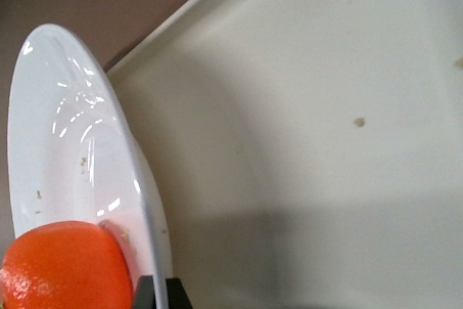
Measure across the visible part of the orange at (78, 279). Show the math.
Real size ~ 6.2 cm
Edge pixels: (0, 297), (128, 268)
Size in pixels = sqrt((128 - 0)**2 + (297 - 268)**2) = 131 px
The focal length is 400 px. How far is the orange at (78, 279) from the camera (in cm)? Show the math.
Depth = focal length * real size / size in pixels = 400 * 6.2 / 131 = 18.9 cm
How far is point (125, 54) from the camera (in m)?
0.227
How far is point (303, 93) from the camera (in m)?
0.137
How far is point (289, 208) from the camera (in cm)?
14.4
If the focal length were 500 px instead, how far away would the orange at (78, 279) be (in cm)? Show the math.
Depth = focal length * real size / size in pixels = 500 * 6.2 / 131 = 23.7 cm
